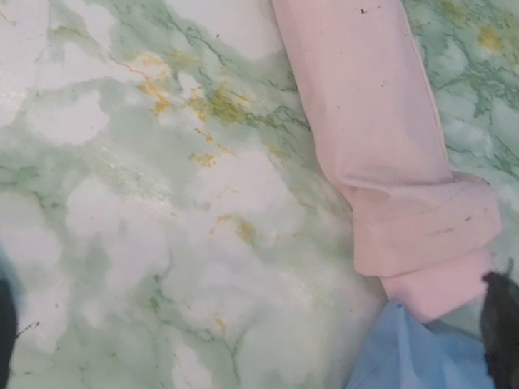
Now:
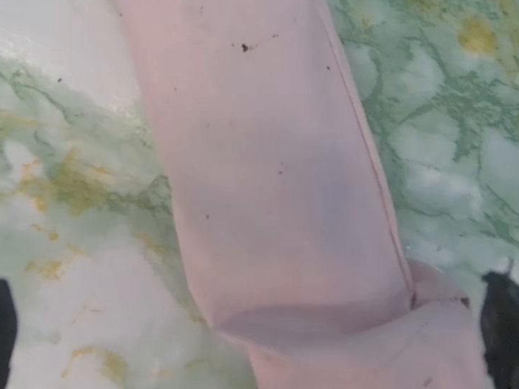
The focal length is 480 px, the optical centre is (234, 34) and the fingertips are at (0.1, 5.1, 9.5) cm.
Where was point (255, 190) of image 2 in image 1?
[367, 94]
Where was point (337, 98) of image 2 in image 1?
[412, 50]
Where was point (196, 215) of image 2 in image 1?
[330, 106]
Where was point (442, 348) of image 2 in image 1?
[476, 201]
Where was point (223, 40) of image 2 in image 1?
[349, 5]
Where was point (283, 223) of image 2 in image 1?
[380, 118]
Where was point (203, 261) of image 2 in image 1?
[332, 135]
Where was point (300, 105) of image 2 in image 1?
[392, 50]
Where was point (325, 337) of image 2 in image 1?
[404, 185]
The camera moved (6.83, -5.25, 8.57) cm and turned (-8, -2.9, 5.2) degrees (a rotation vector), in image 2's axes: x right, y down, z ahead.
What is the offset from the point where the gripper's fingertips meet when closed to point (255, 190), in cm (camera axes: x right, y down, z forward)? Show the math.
Same point in image 1: (367, 94)
Lens distortion: small
With the camera's turn undone = (367, 94) rotated by (8, 2.9, -5.2) degrees = (395, 14)
Disparity in y = 14 - 190 = -176 px
Pixels from centre = 14 - 34 = -20 px
Depth = (focal length · move down - pixels from centre · move ahead) / disparity = (480 · (-5.25) - (-20) · 8.57) / (-176) = (-2520 - (-171.4)) / (-176) = -2348.6 / (-176) = 13.3 cm
Right of the camera ≈ 0.6 cm
Down from the camera ≈ 4.1 cm
From the fingertips = (right, down, depth) - fingertips = (0.6, 4.1, 13.3) - (0.1, 5.1, 9.5) = (0.5, -1.0, 3.8) cm
Would the fingertips close on that exact spot? no
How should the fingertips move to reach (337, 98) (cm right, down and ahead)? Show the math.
Same point in image 1: (412, 50)
Lens distortion: small
With the camera's turn undone = (412, 50) rotated by (8, 2.9, -5.2) degrees = (439, -35)
Disparity in y = -35 - 98 = -133 px
Pixels from centre = -35 - 34 = -69 px
Depth = (focal length · move down - pixels from centre · move ahead) / disparity = (480 · (-5.25) - (-69) · 8.57) / (-133) = (-2520 - (-591.33)) / (-133) = -1928.67 / (-133) = 14.5 cm
Right of the camera = (x - centre x) · depth / focal length = (337 - 234) · 14.5 / 480 = 3.1 cm
Down from the camera = (y - centre y) · depth / focal length = (98 - 34) · 14.5 / 480 = 1.9 cm
From the fingertips = (right, down, depth) - fingertips = (3.1, 1.9, 14.5) - (0.1, 5.1, 9.5) = (3.0, -3.2, 5.0) cm
Would the fingertips close on that exact spot? no
